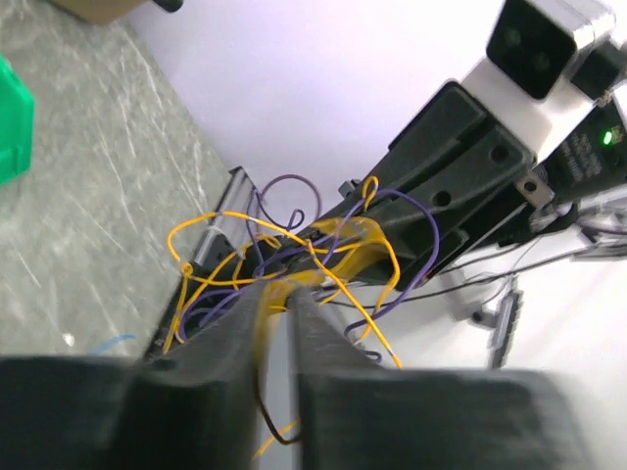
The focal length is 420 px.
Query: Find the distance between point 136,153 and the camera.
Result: 516 mm
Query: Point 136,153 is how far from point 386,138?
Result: 403 mm
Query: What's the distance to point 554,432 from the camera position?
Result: 32 mm
